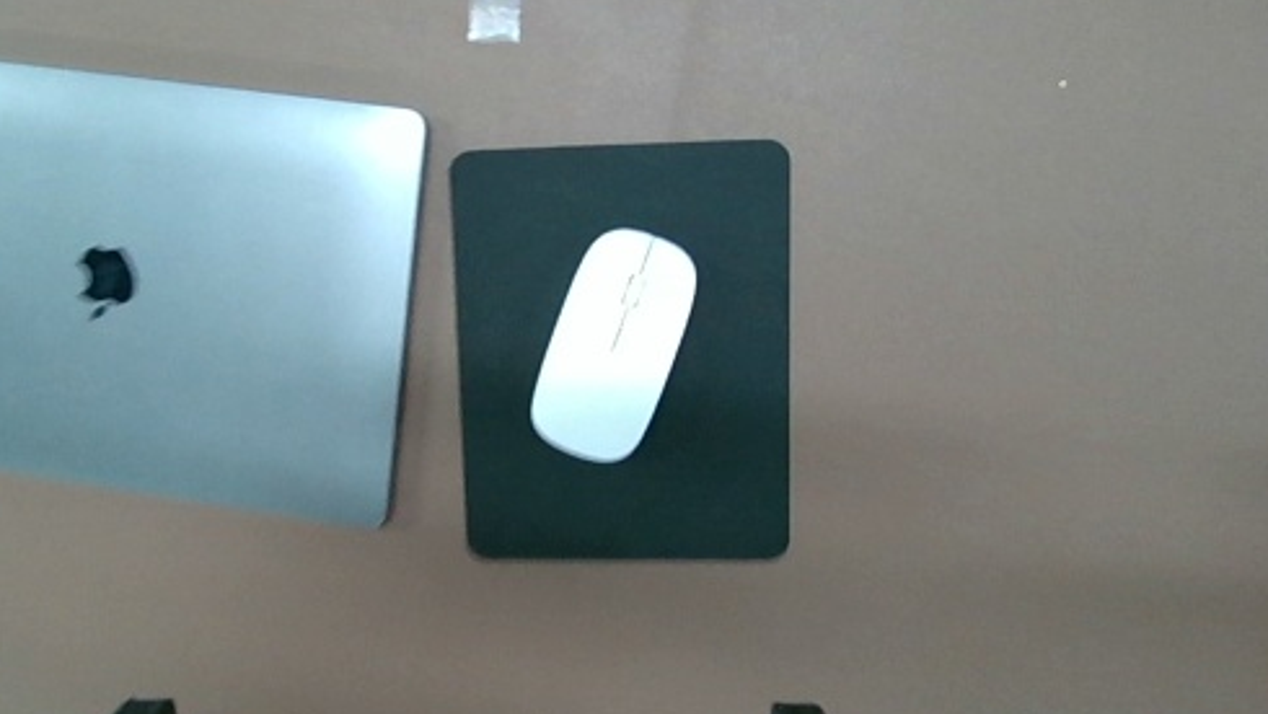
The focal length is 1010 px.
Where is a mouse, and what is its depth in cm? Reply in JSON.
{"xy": [614, 347], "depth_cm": 48.9}
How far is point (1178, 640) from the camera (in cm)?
48.6
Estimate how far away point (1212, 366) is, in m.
0.465
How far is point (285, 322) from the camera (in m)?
0.498
